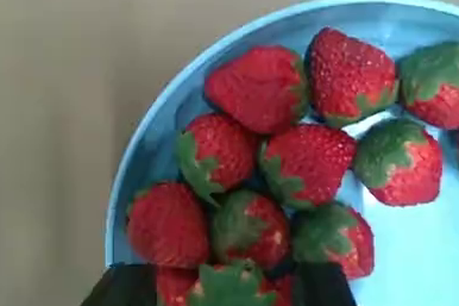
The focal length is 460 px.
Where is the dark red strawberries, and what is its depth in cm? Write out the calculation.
Pixel: (318, 160)
Opposite edges: (259, 150), (342, 177)
Apparent span = sqrt((342 - 259)^2 + (177 - 150)^2) = 87 px
Actual span ≈ 3.2 cm
Distance = focal length * actual span / apparent span = 460 * 3.2 / 87 = 16.9 cm
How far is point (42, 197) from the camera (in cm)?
20.0
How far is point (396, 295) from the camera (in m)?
0.19
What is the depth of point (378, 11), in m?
0.16
